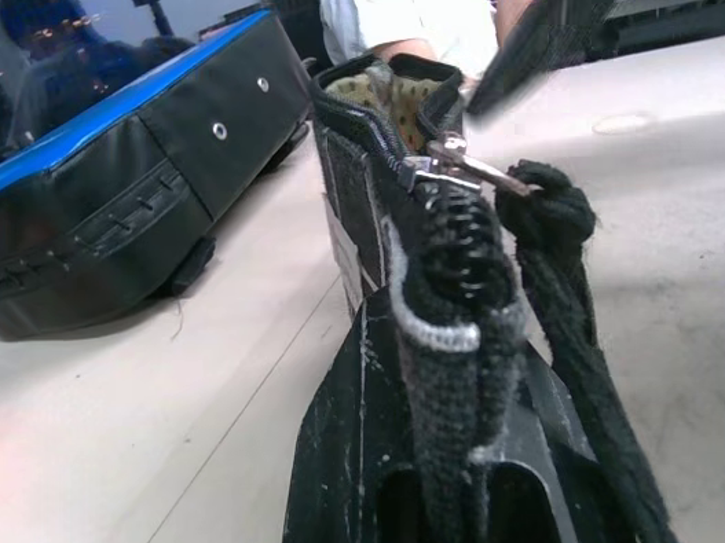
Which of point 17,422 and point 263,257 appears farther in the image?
point 263,257

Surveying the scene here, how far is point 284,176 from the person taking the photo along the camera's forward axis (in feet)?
1.900

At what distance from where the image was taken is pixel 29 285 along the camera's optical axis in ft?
1.278

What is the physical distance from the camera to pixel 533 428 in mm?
65

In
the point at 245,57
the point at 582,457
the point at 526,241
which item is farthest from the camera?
the point at 245,57

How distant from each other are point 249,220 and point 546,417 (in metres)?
0.459

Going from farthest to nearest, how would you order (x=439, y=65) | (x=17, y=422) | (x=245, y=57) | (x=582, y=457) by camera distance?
(x=245, y=57) > (x=17, y=422) > (x=439, y=65) > (x=582, y=457)

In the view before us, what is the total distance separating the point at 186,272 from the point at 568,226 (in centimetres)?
35.8

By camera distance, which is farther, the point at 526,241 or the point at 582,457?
the point at 526,241

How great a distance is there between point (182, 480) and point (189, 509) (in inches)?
0.75

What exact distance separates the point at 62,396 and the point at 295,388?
0.173 meters

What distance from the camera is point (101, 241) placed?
0.359 meters

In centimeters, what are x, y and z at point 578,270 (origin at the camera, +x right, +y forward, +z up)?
(3.7, 9.4, 0.0)

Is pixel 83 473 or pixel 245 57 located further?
pixel 245 57

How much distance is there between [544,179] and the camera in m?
0.094

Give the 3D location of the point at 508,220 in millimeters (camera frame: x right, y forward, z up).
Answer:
(26, 95, 9)

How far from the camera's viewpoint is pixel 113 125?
0.368 metres

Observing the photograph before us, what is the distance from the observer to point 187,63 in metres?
0.466

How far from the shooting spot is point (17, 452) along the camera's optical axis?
0.306m

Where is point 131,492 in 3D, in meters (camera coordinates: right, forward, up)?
(-0.103, 0.246, -0.100)

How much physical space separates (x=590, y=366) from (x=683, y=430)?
0.426 feet

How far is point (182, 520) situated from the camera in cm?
22.1

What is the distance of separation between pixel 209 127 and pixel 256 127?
62mm
